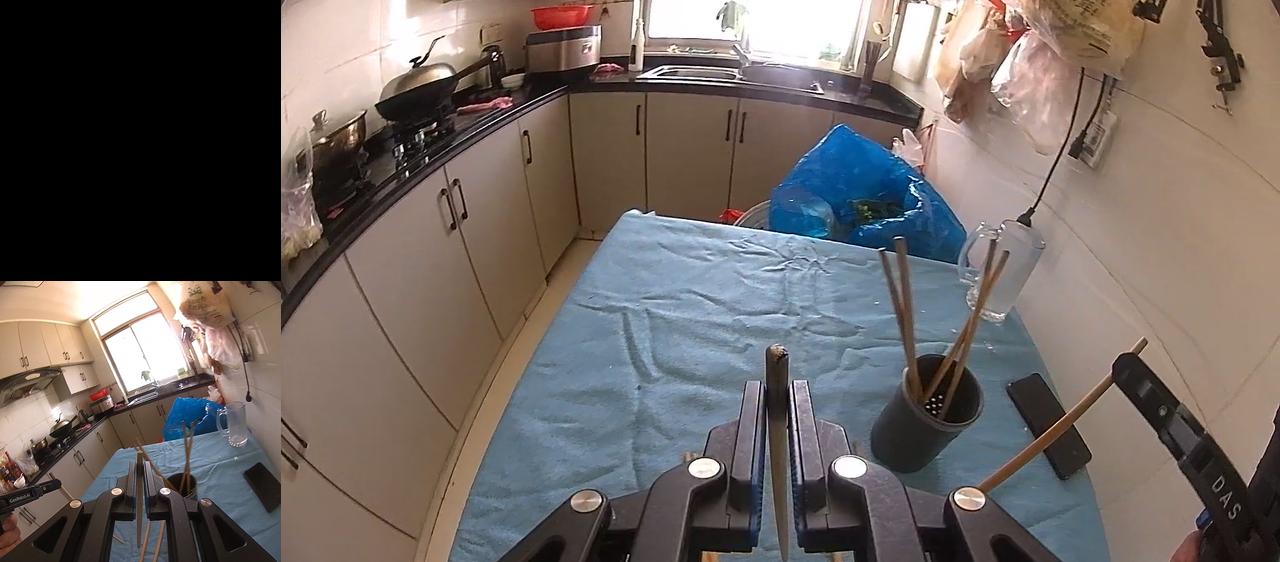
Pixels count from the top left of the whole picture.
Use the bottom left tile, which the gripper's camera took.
distance between the surface at (x=57, y=330) and the surface at (x=147, y=441) = 2.2 m.
the surface at (x=112, y=370) depth estimate = 2.1 m.
dist the cup at pixel (x=192, y=486) to the surface at (x=112, y=370) = 2.2 m.
nearer to lens (the surface at (x=108, y=337) / the cup at pixel (x=192, y=486)) = The cup at pixel (x=192, y=486).
the surface at (x=150, y=387)-the surface at (x=84, y=431) closer to camera = The surface at (x=84, y=431).
the surface at (x=122, y=321) depth = 1.8 m.
